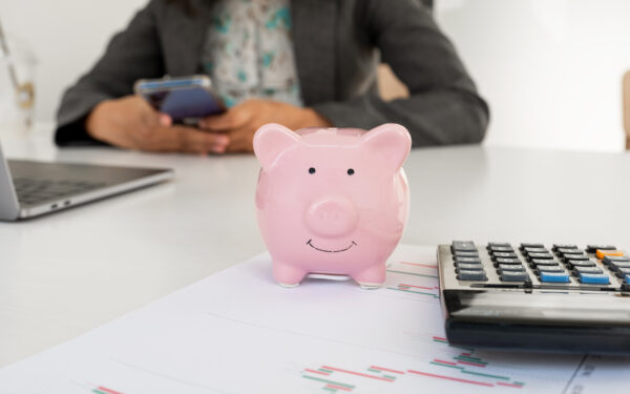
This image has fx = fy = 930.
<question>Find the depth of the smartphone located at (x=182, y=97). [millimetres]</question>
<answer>1086 millimetres from the camera.</answer>
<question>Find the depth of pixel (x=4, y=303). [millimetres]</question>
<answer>628 millimetres from the camera.</answer>
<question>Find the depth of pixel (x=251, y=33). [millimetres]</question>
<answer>1409 millimetres from the camera.</answer>
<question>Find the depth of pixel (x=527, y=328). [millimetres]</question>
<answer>555 millimetres from the camera.</answer>
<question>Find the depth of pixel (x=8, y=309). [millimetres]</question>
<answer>621 millimetres from the camera.</answer>
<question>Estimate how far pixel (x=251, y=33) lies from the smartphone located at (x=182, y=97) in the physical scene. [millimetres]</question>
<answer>Approximately 354 millimetres.</answer>
